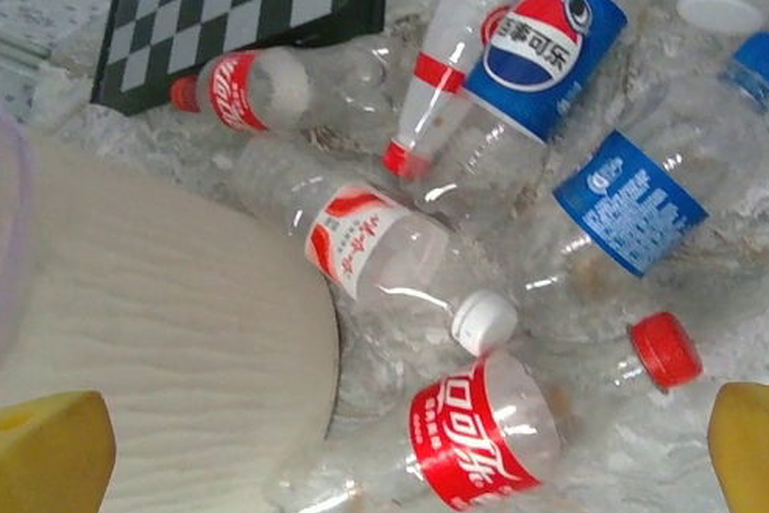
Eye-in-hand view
**Question:** Sweeping sideways from the photo's centre, which direction gets you to the edge without ever passing the Pepsi, left or right?
**Answer:** left

**Question:** Panning which way, right or left, would be a mistake if you want the Pepsi centred in the shot?
**Answer:** left

**Question:** Is pulling the blue-label bottle near <630, 205> to the left in the photo a way to move it away from the red-label Coke?
**Answer:** no

**Question:** If this image were shown on a transparent display and viewed from its back, is the blue-label bottle near <630, 205> to the left or right of the red-label Coke?
**Answer:** left

**Question:** Cropping slivers off the image's lower edge, which object is lost sooner, the Pepsi or the blue-label bottle near <630, 205>?
**Answer:** the blue-label bottle

